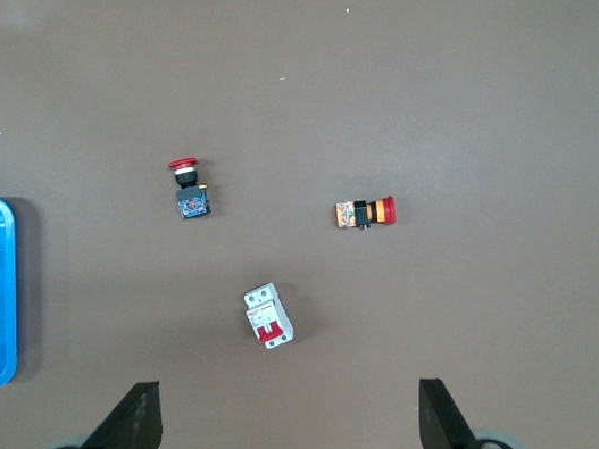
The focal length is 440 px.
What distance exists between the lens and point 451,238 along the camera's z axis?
596 mm

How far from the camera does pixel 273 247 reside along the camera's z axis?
2.012 feet

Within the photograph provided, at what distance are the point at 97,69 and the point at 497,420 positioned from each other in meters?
0.743

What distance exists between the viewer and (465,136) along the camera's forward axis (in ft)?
1.936

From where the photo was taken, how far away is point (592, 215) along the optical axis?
1.909 ft

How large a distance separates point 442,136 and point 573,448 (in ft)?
1.556

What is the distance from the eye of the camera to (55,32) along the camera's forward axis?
623 millimetres

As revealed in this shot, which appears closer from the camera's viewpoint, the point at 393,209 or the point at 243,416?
the point at 393,209

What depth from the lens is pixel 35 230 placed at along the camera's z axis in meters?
0.634

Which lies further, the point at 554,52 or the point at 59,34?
the point at 59,34

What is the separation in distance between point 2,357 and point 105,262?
8.01 inches

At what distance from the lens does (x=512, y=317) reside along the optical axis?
23.38 inches

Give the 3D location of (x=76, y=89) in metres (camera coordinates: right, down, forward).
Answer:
(-0.310, -0.189, 0.623)

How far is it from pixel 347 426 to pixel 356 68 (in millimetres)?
499

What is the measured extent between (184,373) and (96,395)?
134 mm

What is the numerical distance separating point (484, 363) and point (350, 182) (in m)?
0.314

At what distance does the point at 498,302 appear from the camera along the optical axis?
0.595m

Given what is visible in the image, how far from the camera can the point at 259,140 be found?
609mm

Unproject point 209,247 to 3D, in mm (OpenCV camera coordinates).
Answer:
(-125, 32, 619)

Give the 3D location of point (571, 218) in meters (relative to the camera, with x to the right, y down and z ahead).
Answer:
(0.373, -0.008, 0.584)
